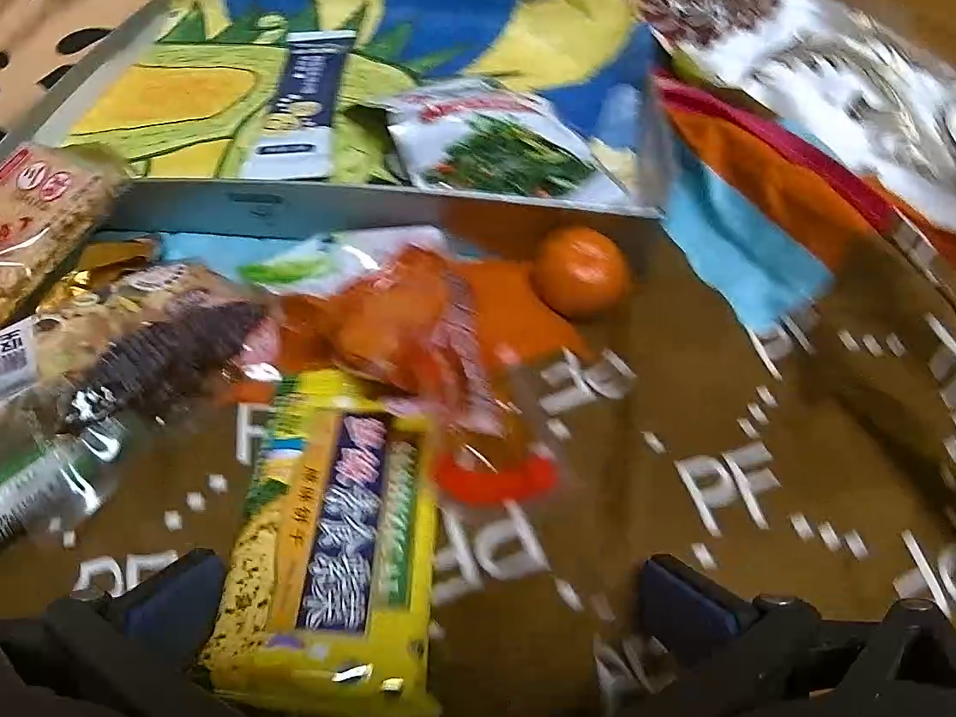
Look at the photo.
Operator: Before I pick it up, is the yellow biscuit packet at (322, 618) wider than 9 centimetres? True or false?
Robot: false
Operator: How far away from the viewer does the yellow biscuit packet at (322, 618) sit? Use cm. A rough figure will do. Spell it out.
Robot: fourteen centimetres
